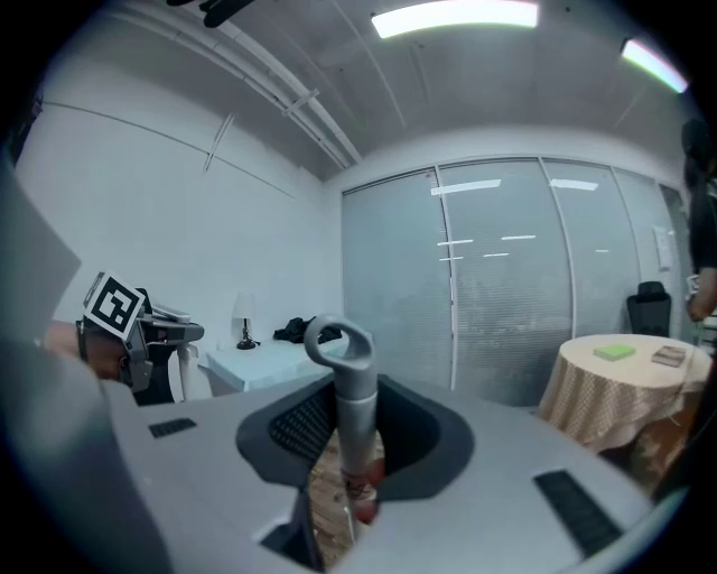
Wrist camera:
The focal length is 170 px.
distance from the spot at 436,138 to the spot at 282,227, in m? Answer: About 1.787 metres.
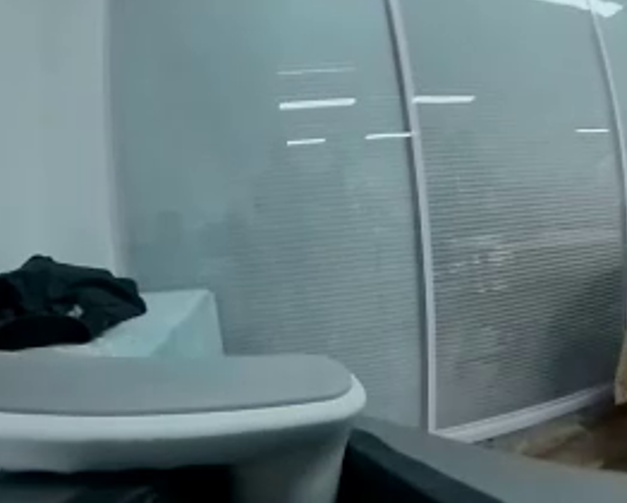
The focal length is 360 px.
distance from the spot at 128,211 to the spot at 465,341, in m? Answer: About 1.297 metres.
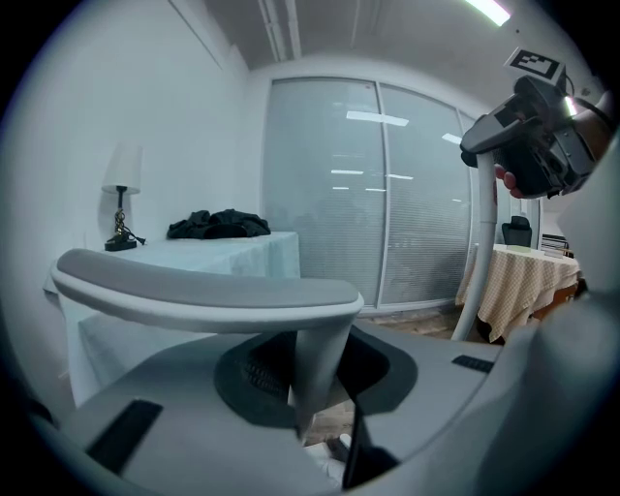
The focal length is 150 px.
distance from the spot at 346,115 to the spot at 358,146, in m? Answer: About 0.328 metres.
